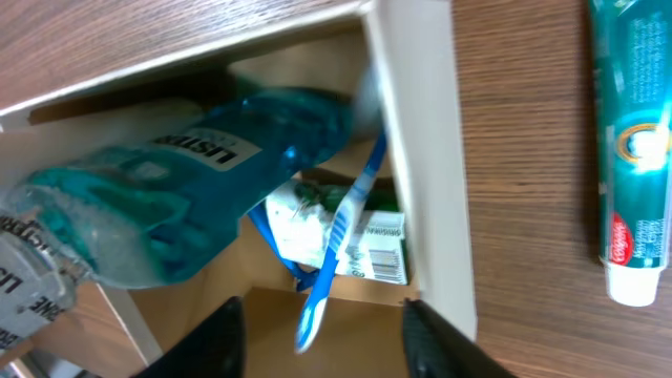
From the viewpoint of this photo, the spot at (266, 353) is 23.4 centimeters away.
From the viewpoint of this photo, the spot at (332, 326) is 24.1 centimeters away.
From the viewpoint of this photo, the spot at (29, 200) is 9.2 centimeters away.
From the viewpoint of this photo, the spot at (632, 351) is 18.4 centimeters away.
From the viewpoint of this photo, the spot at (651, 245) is 13.9 centimeters away.
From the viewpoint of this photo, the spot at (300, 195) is 19.4 centimeters away.
